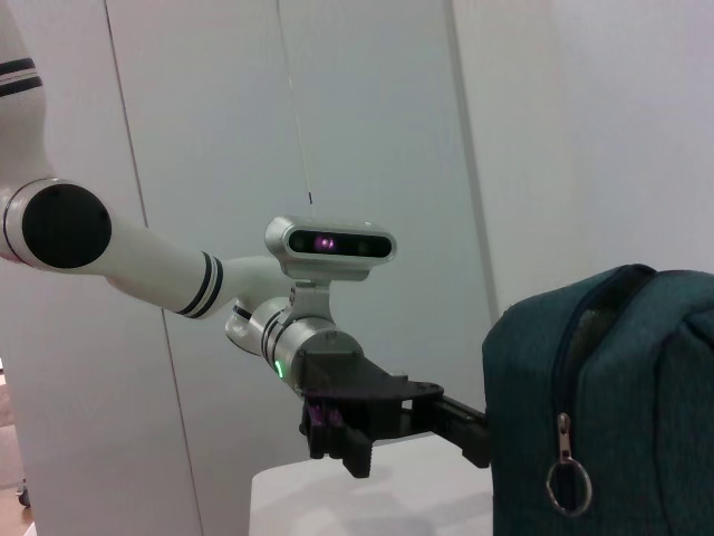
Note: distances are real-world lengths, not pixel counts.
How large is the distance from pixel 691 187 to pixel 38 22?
1.396 m

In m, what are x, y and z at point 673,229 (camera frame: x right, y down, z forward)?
(0.405, -0.055, 0.894)

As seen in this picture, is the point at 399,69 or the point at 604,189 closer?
the point at 604,189

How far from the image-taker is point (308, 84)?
1574mm

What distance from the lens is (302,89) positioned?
157.4 cm

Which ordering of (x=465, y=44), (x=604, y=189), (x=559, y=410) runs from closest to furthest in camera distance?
(x=559, y=410) → (x=604, y=189) → (x=465, y=44)

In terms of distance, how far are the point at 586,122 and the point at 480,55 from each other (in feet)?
1.512

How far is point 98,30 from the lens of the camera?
1536mm

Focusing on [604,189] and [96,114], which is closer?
[604,189]

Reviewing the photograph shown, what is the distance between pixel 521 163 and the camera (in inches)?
52.68

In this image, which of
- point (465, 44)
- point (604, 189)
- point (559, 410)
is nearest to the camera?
point (559, 410)

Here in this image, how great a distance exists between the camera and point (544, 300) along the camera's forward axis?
365 millimetres

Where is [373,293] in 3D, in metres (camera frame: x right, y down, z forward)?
(0.020, 0.053, 1.620)

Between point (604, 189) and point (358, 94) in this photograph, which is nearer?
point (604, 189)

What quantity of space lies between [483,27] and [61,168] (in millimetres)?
990

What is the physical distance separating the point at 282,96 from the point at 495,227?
578 mm

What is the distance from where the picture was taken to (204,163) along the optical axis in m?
1.581

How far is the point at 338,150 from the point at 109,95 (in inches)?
21.00

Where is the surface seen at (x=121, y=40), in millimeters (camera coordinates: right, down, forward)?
(-551, -521, 1542)

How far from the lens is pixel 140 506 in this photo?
1.636 meters

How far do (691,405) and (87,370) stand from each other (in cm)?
154.2

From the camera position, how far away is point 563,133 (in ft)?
3.753

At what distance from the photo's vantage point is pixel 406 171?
63.01 inches
